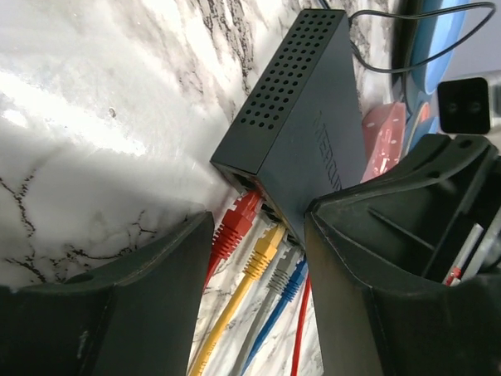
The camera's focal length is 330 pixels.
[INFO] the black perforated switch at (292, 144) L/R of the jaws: Right
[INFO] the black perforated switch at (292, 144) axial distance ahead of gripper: 2.8 cm
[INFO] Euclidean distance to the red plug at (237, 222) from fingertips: 0.6 cm
